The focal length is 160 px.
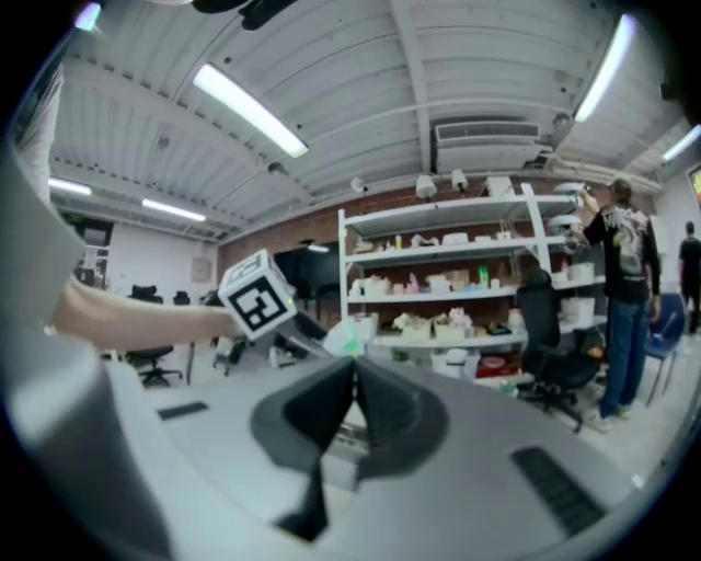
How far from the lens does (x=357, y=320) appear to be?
1545 millimetres

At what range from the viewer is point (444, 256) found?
170.6 centimetres

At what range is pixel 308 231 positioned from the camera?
280.8 centimetres

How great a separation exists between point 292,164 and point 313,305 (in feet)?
6.963

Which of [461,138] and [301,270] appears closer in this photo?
[461,138]

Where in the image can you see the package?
(348, 336)

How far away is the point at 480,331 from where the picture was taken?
1253 millimetres

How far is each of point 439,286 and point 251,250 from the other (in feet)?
12.705

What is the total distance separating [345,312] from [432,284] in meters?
0.878

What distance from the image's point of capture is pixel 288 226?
3.030 m

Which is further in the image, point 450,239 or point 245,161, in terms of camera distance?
point 245,161

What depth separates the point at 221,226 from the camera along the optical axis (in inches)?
142.34

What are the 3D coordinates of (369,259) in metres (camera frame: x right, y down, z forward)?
(0.160, -0.175, 1.638)

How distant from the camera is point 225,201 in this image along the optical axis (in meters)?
2.600

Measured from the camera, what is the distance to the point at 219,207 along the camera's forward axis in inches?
109.62

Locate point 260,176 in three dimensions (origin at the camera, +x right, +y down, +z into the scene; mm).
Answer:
(-1464, -1560, 2153)

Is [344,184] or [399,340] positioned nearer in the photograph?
[399,340]

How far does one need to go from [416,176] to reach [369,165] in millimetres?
702
